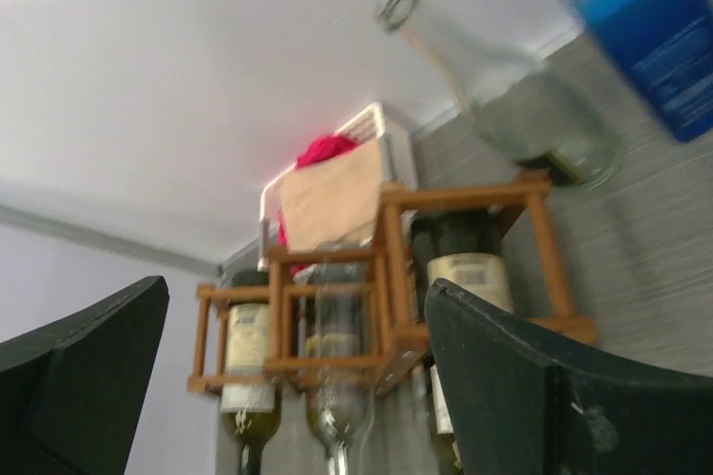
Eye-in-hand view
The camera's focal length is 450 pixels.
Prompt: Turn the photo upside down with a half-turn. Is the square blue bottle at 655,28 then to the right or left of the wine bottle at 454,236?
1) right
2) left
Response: 2)

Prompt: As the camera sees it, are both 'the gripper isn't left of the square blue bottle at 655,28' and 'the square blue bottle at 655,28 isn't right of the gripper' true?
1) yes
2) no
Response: 2)

